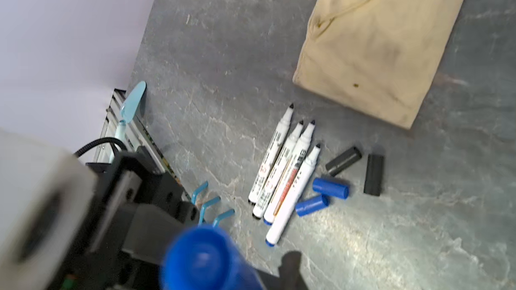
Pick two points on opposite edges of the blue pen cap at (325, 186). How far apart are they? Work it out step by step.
Physical size ≈ 3.5 cm
Endpoints: (313, 183), (348, 193)
Size in pixels = sqrt((348 - 313)^2 + (193 - 183)^2) = 36 px
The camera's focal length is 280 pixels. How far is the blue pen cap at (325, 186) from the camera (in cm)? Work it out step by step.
Depth = focal length * physical size / size in pixels = 280 * 3.5 / 36 = 27.2 cm
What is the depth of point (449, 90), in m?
0.227
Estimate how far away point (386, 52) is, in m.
0.259
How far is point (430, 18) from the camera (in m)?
0.237
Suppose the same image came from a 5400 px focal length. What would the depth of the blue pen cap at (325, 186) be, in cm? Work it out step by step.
Depth = focal length * physical size / size in pixels = 5400 * 3.5 / 36 = 525.0 cm
